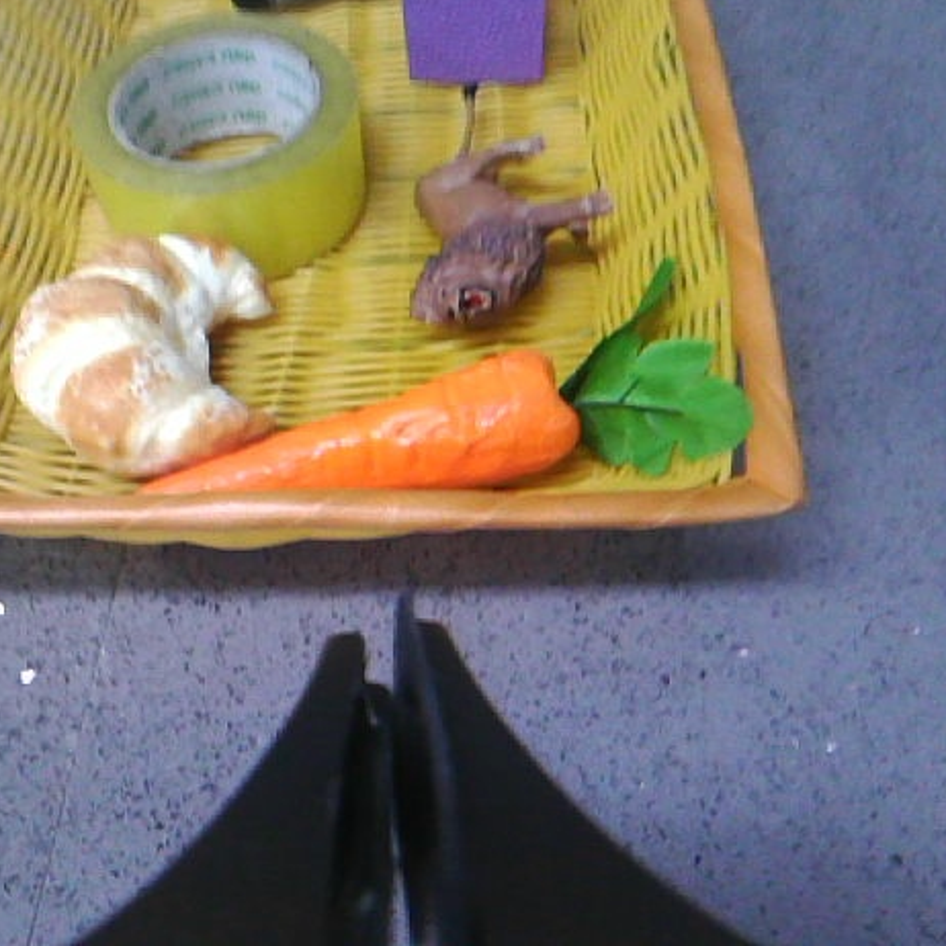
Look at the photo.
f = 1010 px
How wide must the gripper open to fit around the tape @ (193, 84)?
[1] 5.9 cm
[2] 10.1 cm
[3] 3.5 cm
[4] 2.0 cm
2
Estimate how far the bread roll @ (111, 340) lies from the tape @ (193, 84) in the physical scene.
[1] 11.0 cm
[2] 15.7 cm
2
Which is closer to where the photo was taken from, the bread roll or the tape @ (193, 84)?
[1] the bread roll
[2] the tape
1
